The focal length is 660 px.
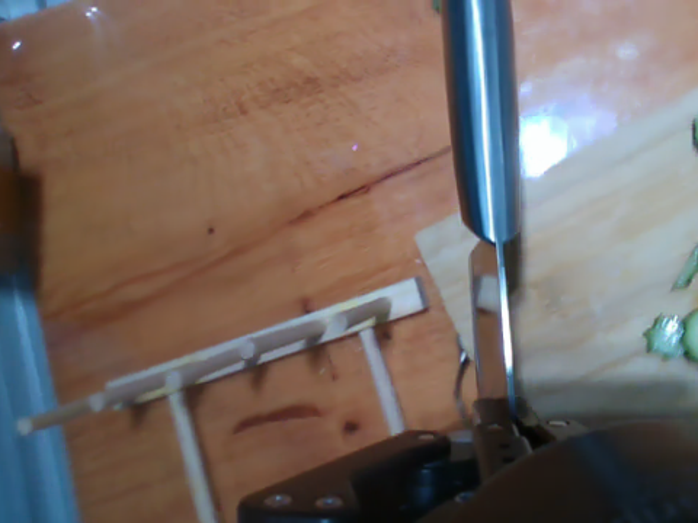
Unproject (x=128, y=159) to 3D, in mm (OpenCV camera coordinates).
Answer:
(-147, -69, 452)

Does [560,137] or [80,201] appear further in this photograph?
[80,201]

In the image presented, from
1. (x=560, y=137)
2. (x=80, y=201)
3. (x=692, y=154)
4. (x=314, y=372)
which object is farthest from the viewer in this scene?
(x=80, y=201)

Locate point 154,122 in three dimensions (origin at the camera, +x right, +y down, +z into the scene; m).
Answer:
(-0.128, -0.092, 0.446)

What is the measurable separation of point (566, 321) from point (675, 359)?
0.190ft

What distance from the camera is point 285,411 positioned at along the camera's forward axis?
418 mm

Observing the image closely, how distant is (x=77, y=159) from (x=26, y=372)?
0.500 ft

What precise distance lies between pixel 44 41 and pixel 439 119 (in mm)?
285

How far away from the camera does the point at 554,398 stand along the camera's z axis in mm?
353

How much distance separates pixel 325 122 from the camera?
41.2cm

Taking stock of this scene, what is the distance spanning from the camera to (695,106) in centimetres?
33.3

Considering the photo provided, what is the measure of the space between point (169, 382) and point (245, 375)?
5.4 cm

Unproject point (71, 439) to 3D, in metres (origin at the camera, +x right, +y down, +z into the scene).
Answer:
(-0.188, 0.121, 0.461)

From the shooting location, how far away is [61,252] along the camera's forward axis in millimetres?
466

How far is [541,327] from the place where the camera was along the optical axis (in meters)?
0.35

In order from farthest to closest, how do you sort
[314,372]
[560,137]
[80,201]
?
1. [80,201]
2. [314,372]
3. [560,137]

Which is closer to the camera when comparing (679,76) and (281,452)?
(679,76)

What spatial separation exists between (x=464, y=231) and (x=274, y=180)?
129mm

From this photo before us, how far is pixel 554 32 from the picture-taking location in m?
0.37

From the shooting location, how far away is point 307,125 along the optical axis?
1.362 ft

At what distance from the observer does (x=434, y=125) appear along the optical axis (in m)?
0.39

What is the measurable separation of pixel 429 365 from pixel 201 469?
161mm
